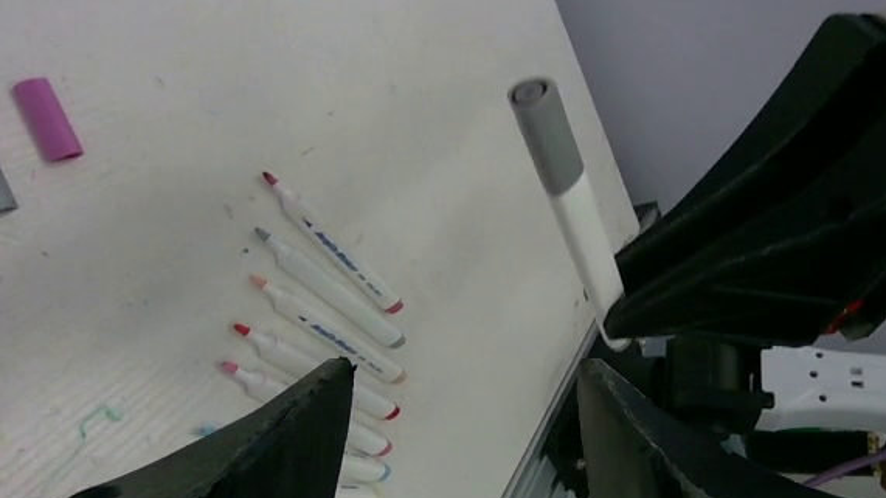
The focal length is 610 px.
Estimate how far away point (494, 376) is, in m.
0.451
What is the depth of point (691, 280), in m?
0.193
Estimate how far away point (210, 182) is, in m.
0.287
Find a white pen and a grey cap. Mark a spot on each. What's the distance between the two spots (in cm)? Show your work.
White pen: pixel (357, 270), depth ≈ 35.1 cm
Grey cap: pixel (536, 103), depth ≈ 13.9 cm
Offset across the image ≈ 10.1 cm
Depth offset = 35.1 - 13.9 = 21.2 cm
Total distance = √(offset across the image² + depth offset²) = √(10.1² + 21.2²) = 23.5 cm
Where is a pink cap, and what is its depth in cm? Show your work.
Pixel: (42, 112)
Opposite edges: (26, 80), (65, 158)
Apparent size = √((65 - 26)² + (158 - 80)²) = 87 px
Actual size ≈ 3.1 cm
Distance = focal length · actual size / apparent size = 610 · 3.1 / 87 = 21.7 cm
